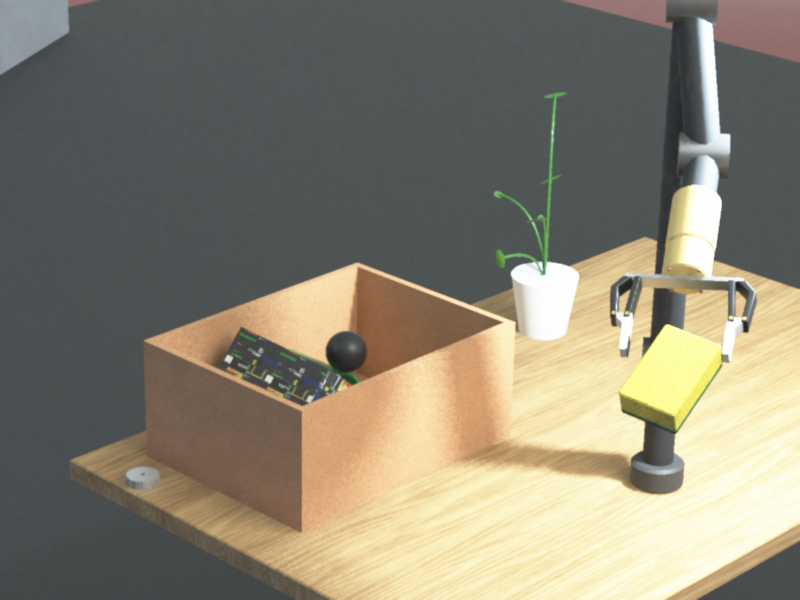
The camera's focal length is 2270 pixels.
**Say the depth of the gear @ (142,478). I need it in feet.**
The gear @ (142,478) sits 9.7 feet from the camera.

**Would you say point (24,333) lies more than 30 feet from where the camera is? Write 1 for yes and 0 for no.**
0

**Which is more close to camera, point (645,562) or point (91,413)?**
For point (645,562) versus point (91,413), closer to the camera is point (645,562).

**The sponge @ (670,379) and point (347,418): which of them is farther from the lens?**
Seen from the camera, of the sponge @ (670,379) and point (347,418) the further one is point (347,418).

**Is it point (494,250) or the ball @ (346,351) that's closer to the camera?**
Measured from the camera, the closer of point (494,250) and the ball @ (346,351) is the ball @ (346,351).

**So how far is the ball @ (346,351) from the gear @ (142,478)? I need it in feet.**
The actual distance between the ball @ (346,351) and the gear @ (142,478) is close to 1.0 feet.

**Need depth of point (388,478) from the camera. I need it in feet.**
From the viewpoint of this photo, point (388,478) is 9.7 feet away.

